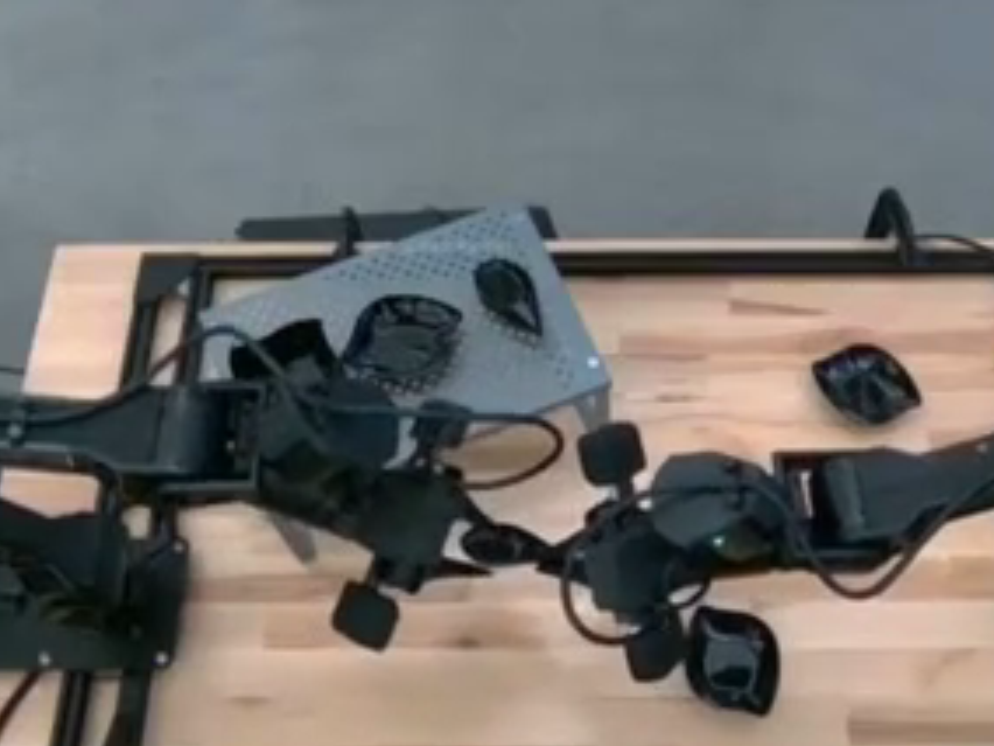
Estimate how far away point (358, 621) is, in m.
0.783
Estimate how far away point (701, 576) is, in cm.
78.1
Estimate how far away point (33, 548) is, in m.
0.861
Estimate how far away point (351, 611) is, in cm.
79.3
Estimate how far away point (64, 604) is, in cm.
90.4
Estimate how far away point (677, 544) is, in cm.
78.3
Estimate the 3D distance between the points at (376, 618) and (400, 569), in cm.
3.9
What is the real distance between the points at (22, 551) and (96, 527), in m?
0.064
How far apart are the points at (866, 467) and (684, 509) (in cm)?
12.8
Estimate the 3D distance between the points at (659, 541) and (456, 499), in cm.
15.2
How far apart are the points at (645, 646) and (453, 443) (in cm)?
20.2
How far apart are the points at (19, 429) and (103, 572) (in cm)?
25.5
